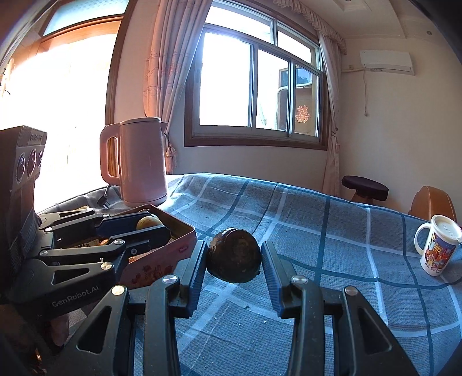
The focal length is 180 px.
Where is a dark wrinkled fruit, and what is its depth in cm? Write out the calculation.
Pixel: (234, 256)
Edge pixels: (230, 283), (238, 228)
Size in pixels = √((238 − 230)² + (283 − 228)²) = 56 px
True size ≈ 3.8 cm
Depth = focal length × true size ÷ size in pixels = 180 × 3.8 ÷ 56 = 12.2 cm
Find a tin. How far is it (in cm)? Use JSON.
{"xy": [162, 260], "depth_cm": 20.3}
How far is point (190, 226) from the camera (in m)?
0.258
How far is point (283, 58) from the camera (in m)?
1.389
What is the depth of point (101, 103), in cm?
78.2
